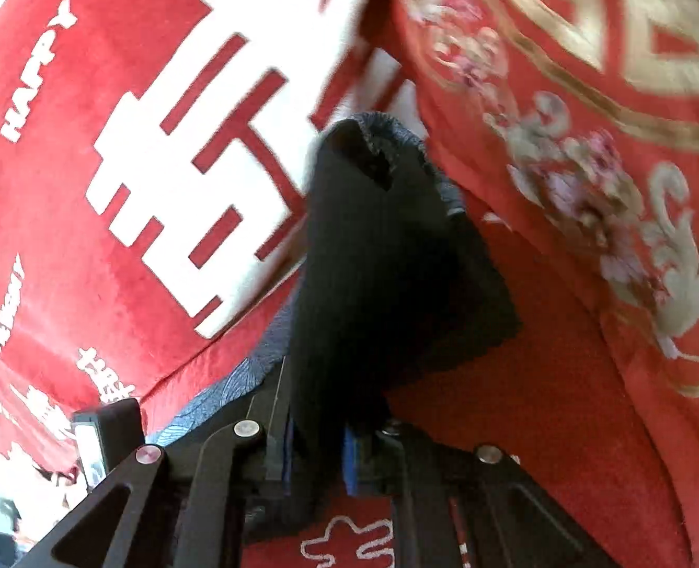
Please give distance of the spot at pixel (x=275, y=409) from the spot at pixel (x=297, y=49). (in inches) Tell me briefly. Roughly 10.0 inches.
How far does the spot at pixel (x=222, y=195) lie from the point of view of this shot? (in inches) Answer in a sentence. I'd estimate 10.4 inches.
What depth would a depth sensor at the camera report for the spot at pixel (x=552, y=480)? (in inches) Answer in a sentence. I'd estimate 4.7 inches.
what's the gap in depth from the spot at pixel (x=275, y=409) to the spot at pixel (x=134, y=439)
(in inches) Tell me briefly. 2.5 inches, approximately.
